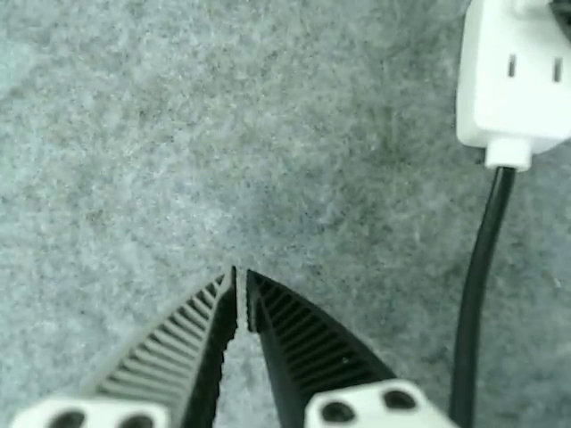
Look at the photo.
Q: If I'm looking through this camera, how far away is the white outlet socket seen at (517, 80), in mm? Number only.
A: 101
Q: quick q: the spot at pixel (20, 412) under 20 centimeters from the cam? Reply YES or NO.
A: YES
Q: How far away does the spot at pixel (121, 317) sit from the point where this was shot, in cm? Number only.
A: 12.5
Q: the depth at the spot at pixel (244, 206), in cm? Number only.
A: 12.1
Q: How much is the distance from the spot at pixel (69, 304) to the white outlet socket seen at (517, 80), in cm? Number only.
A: 14.2
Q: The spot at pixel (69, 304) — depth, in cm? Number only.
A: 12.7
